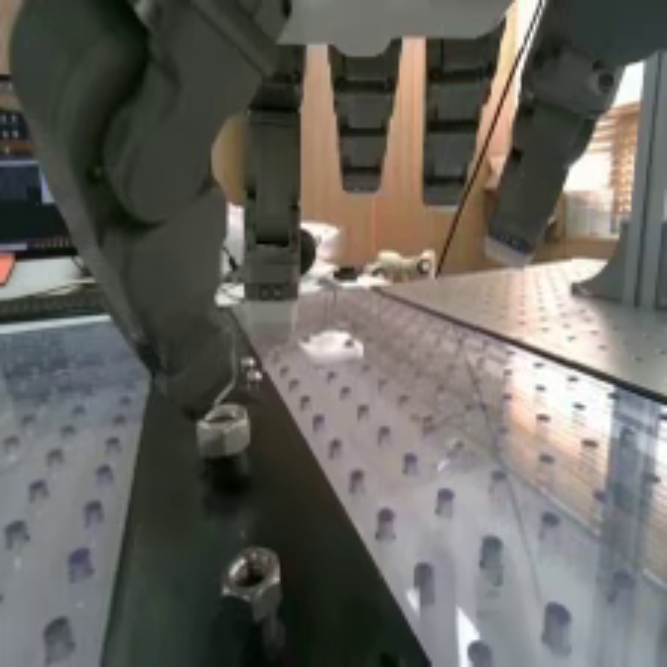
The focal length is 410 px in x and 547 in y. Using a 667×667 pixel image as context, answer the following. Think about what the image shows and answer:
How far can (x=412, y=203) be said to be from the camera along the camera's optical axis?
9.661 feet

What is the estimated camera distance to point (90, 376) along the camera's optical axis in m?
0.288

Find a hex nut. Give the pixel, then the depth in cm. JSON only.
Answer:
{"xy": [224, 433], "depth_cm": 14.5}

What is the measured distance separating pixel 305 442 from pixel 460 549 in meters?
0.072

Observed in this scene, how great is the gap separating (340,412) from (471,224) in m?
2.912

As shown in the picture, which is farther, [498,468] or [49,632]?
[498,468]

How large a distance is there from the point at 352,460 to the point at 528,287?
0.382 meters

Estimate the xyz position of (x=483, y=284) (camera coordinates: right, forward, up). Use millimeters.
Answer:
(182, 509, 45)

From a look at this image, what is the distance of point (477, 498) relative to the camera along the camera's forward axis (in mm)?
147

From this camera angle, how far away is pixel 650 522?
0.132 metres

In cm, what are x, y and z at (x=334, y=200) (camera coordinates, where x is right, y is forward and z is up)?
(-1.9, 268.2, 64.9)

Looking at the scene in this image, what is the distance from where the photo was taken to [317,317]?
403 millimetres

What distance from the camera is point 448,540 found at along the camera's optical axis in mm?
130

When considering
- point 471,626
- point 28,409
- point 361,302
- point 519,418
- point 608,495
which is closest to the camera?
point 471,626

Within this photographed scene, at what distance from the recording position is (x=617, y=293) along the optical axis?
15.83 inches

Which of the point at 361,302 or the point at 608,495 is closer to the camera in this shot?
the point at 608,495

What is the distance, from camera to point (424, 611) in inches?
4.26

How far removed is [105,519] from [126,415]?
85mm
